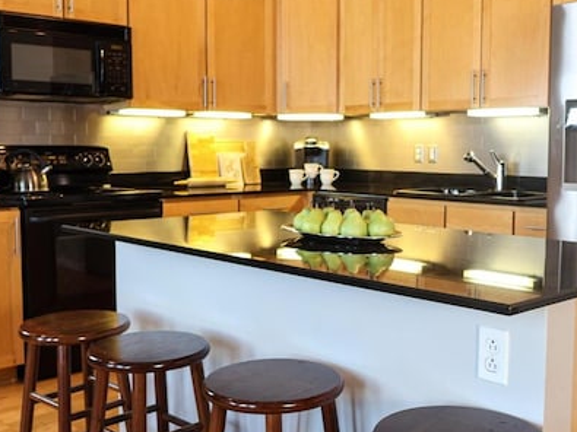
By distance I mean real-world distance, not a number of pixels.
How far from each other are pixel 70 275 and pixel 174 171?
1.32 metres

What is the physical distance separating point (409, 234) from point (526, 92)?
73.5 inches

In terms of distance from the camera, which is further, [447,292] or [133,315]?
[133,315]

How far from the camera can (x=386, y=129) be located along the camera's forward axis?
520 centimetres

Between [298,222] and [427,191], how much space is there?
2.33m

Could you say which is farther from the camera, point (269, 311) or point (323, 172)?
point (323, 172)

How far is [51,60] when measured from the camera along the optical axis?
3.99 meters

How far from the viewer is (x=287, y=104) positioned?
16.6 ft

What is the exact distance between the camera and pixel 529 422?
5.02 ft

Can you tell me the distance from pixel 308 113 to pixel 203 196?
103cm

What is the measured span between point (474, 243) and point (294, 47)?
3066mm

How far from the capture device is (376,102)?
185 inches

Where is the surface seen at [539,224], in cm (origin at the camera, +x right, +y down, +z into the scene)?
(124, 4, 364)

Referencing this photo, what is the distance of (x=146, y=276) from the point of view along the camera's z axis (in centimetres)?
265

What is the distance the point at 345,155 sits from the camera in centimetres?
551

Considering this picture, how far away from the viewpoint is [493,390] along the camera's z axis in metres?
1.61

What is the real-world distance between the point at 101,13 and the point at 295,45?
1351 mm

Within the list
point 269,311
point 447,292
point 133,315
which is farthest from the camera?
point 133,315

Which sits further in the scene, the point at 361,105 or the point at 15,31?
the point at 361,105

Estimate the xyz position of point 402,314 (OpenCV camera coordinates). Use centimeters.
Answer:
(28, 24, 180)

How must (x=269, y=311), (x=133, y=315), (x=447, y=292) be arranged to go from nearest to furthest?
(x=447, y=292) < (x=269, y=311) < (x=133, y=315)

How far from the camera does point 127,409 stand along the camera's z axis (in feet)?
8.25

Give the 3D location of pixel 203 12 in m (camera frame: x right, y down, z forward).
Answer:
(-0.53, -1.27, 4.65)
